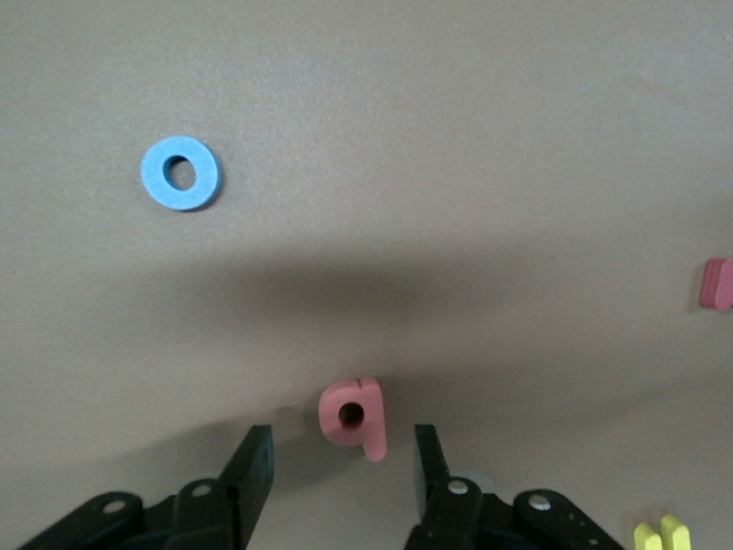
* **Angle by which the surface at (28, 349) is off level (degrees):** 0°
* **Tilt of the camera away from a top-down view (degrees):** 12°
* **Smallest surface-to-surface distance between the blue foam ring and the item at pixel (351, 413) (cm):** 8cm
